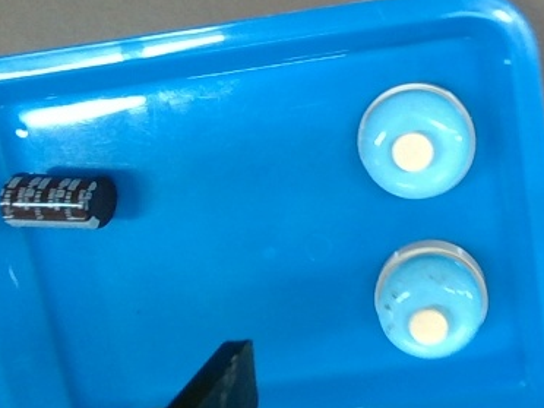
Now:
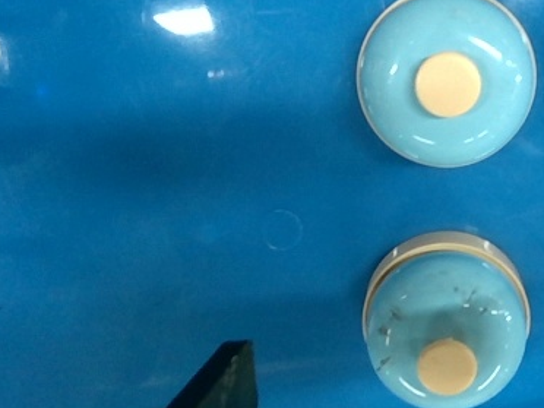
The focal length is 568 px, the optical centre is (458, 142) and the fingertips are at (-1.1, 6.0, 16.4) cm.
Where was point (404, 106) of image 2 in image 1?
[388, 165]
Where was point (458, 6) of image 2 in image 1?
[416, 101]
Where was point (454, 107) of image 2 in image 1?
[418, 165]
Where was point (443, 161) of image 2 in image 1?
[419, 195]
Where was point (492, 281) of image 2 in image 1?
[454, 270]
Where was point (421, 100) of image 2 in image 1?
[397, 162]
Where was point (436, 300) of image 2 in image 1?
[420, 285]
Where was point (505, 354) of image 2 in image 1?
[468, 317]
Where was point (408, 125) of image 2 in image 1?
[392, 176]
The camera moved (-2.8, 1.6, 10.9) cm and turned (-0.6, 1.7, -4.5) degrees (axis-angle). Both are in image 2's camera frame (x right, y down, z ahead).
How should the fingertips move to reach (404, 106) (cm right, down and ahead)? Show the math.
Same point in image 1: (388, 165)
Lens distortion: small
With the camera's turn undone = (388, 165) rotated by (0.6, -1.7, 4.5) degrees = (370, 153)
Disparity in y = 153 - 106 = 47 px
Pixels from centre = 153 - 142 = 11 px
Depth = (focal length × move down - pixels from centre × move ahead) / disparity = (568 × 1.6 - 11 × 10.9) / 47 = (908.8 - 119.9) / 47 = 788.9 / 47 = 16.8 cm
Right of the camera = (x - centre x) × depth / focal length = (404 - 458) × 16.8 / 568 = -1.6 cm
Down from the camera = (y - centre y) × depth / focal length = (106 - 142) × 16.8 / 568 = -1.1 cm
Offset = (right, down, depth) - fingertips = (-1.6, -1.1, 16.8) - (-1.1, 6.0, 16.4) = (-0.5, -7.1, 0.4) cm
Would the fingertips close on that exact spot? no
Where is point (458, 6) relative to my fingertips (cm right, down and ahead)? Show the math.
Same point in image 1: (416, 101)
Lens distortion: small
With the camera's turn undone = (416, 101) rotated by (0.6, -1.7, 4.5) degrees = (403, 91)
Disparity in y = 91 - 6 = 85 px
Pixels from centre = 91 - 142 = -51 px
Depth = (focal length × move down - pixels from centre × move ahead) / disparity = (568 × 1.6 - (-51) × 10.9) / 85 = (908.8 - (-555.9)) / 85 = 1464.7 / 85 = 17.2 cm
Right of the camera = (x - centre x) × depth / focal length = (458 - 458) × 17.2 / 568 = 0.0 cm
Down from the camera = (y - centre y) × depth / focal length = (6 - 142) × 17.2 / 568 = -4.1 cm
Offset = (right, down, depth) - fingertips = (0.0, -4.1, 17.2) - (-1.1, 6.0, 16.4) = (1.1, -10.1, 0.8) cm
Would the fingertips close on that exact spot? no
